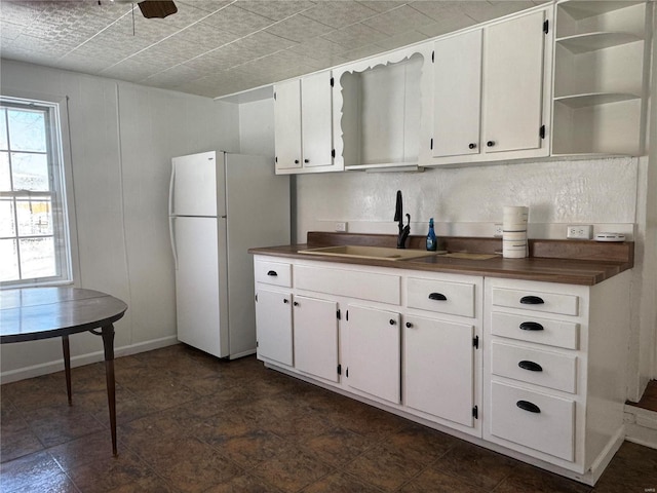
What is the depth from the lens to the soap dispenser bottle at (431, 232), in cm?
299.0
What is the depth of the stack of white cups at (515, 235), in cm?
252.0
